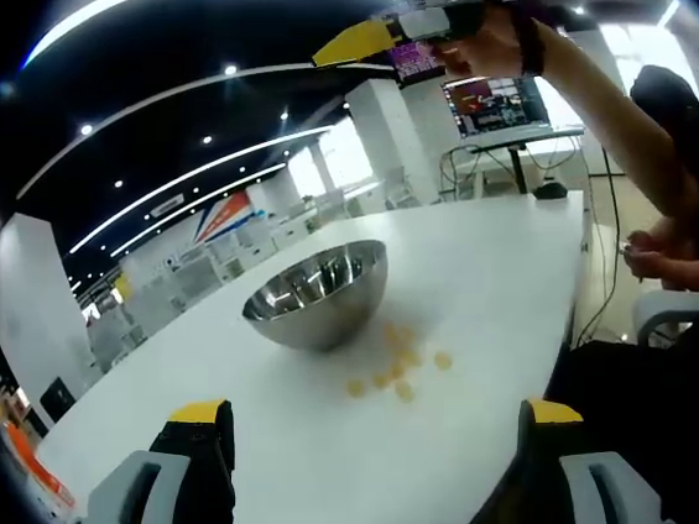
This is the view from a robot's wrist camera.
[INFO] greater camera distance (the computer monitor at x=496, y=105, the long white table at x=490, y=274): The computer monitor
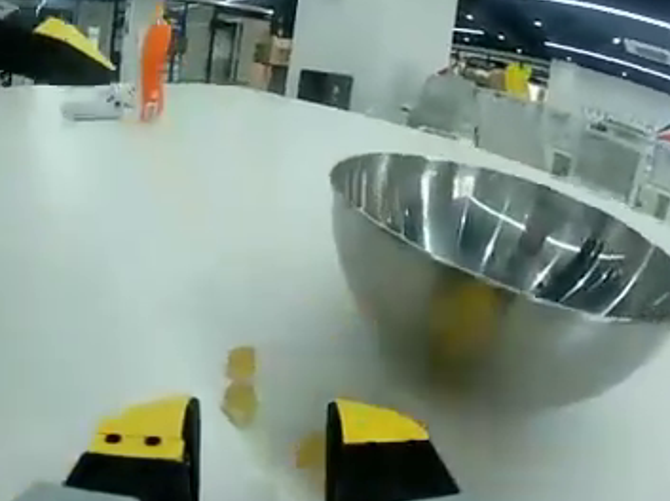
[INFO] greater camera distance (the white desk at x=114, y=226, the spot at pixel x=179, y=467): The white desk at x=114, y=226
